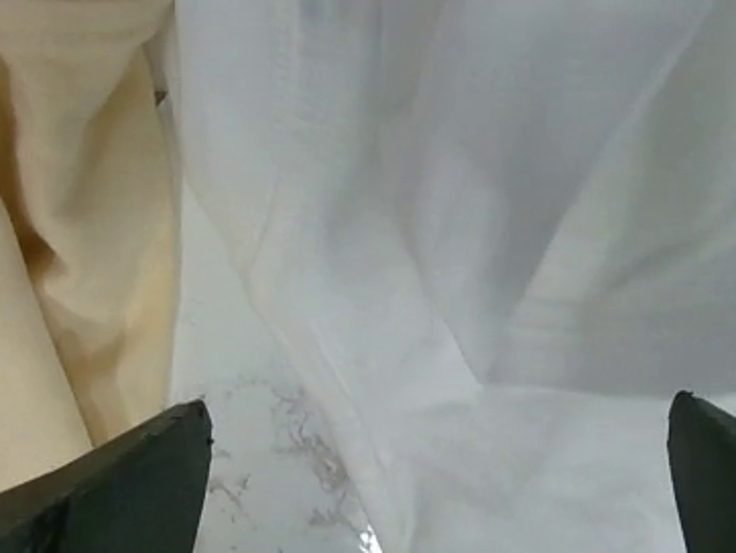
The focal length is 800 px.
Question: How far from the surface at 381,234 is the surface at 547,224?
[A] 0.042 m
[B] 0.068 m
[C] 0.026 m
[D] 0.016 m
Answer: A

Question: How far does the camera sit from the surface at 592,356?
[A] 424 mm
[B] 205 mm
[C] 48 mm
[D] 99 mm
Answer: B

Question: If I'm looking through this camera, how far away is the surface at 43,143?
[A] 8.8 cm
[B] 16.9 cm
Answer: B

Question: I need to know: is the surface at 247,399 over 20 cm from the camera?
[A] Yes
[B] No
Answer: A

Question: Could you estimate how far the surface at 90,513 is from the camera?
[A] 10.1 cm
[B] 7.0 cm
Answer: A

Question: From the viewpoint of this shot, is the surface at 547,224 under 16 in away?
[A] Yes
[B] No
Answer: A

